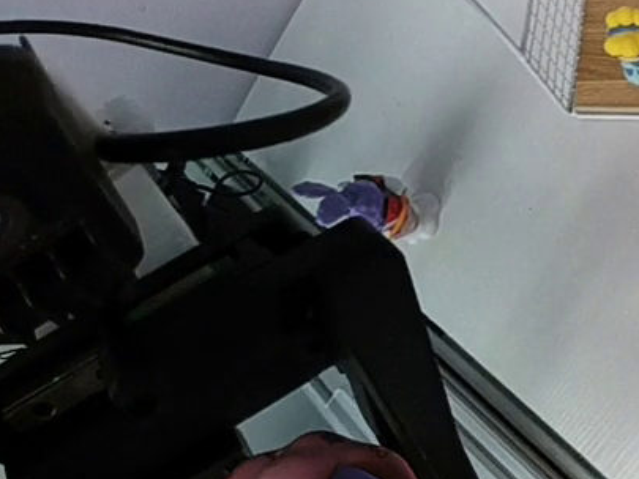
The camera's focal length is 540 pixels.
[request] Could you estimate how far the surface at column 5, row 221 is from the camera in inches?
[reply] Approximately 2.8 inches.
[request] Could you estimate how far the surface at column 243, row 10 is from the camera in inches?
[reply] Approximately 24.1 inches.
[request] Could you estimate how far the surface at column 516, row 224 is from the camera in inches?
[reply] Approximately 13.7 inches.
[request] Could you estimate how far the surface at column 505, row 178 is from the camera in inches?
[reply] Approximately 14.3 inches.
